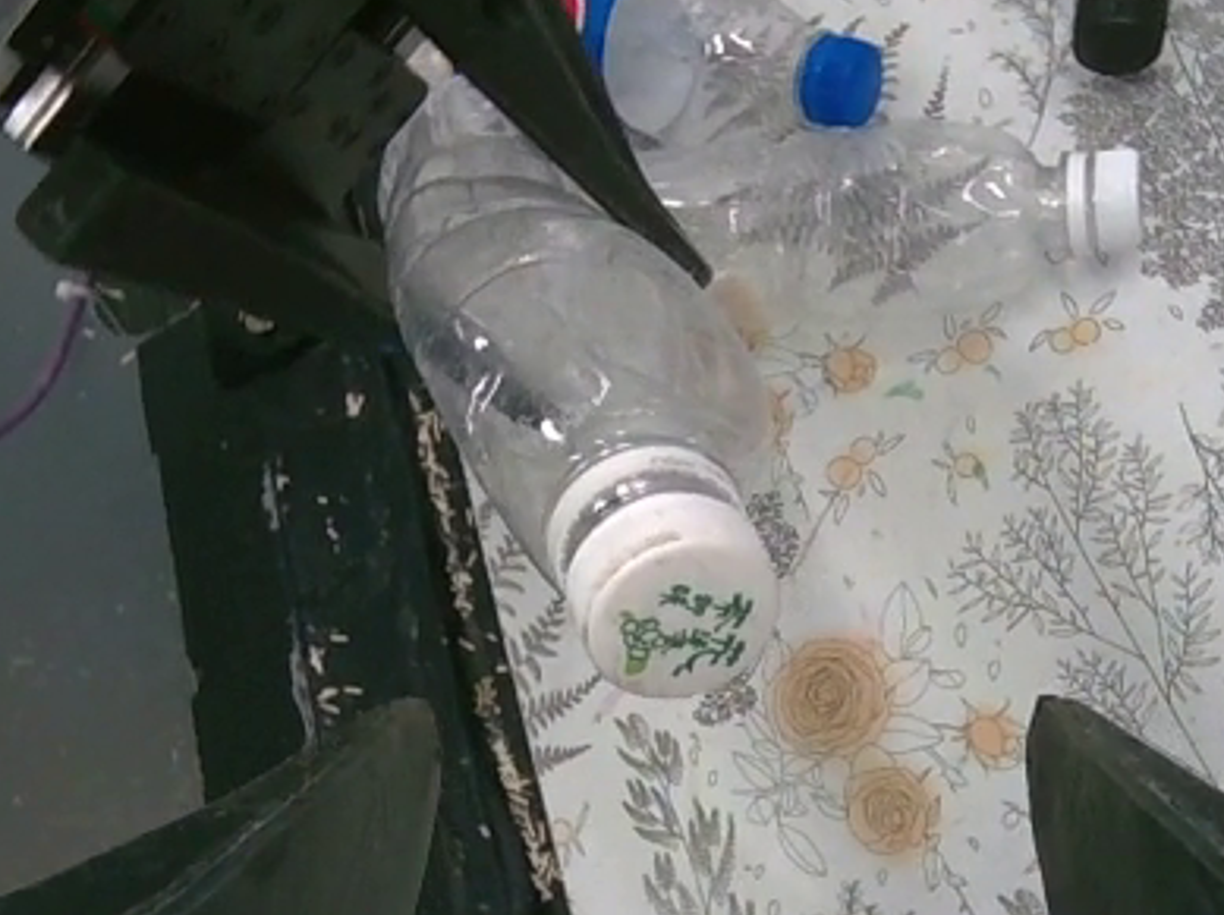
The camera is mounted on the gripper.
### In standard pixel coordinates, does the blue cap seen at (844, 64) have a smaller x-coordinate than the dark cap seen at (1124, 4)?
Yes.

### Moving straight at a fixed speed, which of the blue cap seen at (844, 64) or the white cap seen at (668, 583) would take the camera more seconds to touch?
The blue cap.

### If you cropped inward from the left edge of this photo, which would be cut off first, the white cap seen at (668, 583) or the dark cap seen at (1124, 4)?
The white cap.

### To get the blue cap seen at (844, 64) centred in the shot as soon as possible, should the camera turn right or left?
Right.

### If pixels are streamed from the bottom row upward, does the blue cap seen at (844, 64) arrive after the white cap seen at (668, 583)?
Yes.

